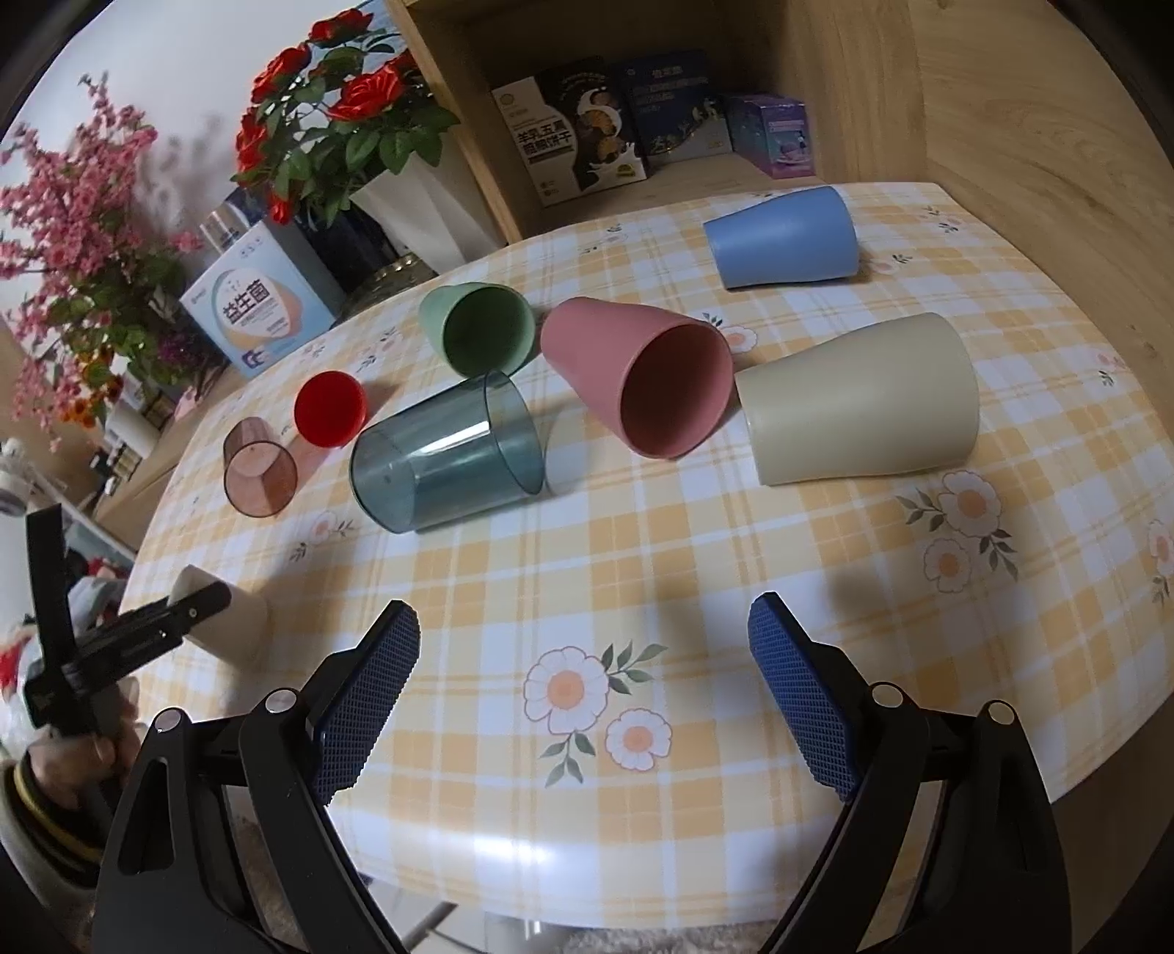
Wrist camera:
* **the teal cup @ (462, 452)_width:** 2.6 inches
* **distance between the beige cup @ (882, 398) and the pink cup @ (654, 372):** 5.1 inches
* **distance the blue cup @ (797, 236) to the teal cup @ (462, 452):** 10.2 inches
